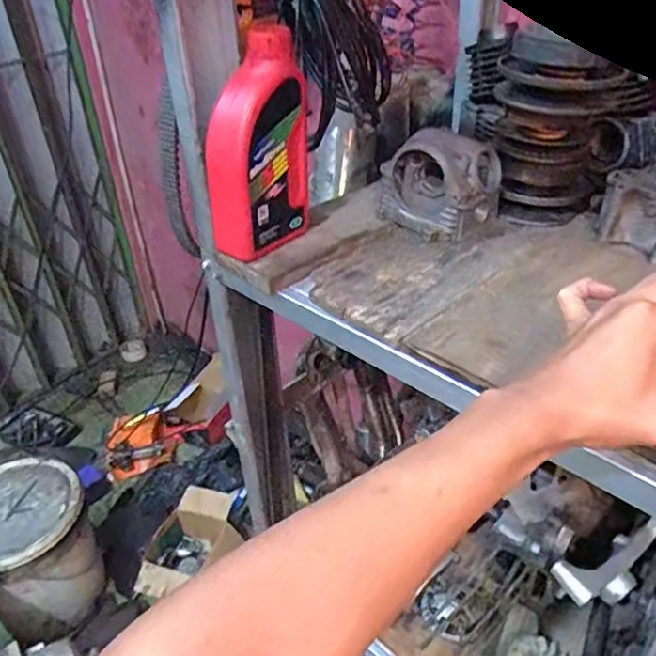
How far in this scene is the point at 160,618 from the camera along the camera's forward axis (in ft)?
0.925

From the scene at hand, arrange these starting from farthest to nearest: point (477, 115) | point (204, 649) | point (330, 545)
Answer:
point (477, 115) → point (330, 545) → point (204, 649)

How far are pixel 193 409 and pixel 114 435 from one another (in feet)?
0.829

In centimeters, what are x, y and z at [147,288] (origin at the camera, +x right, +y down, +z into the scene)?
(-65.4, -14.1, 220.7)

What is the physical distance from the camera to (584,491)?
877mm

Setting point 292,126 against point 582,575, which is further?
point 582,575

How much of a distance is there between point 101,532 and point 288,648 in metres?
1.565

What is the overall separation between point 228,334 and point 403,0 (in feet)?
1.707

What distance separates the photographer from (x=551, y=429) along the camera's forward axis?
34.4 cm

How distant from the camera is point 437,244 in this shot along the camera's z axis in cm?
71.8

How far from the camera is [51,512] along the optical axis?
133.3 cm

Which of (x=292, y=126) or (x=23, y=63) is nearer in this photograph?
(x=292, y=126)

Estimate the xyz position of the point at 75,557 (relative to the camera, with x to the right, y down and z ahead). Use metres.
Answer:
(-0.565, 0.515, 1.366)

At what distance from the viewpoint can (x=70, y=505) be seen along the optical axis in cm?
132.3

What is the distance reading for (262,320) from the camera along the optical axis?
79.5 cm

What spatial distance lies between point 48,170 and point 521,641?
1.648 m

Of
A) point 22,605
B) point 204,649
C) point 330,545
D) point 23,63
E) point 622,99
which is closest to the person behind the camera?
point 204,649

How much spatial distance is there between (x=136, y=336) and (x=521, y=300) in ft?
6.248

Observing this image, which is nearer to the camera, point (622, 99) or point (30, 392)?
point (622, 99)

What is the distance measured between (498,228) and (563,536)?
15.93 inches

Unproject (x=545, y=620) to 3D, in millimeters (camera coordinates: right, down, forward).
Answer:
(321, 432, 901)

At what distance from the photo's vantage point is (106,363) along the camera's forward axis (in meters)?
2.295

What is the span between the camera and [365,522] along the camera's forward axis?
311 mm
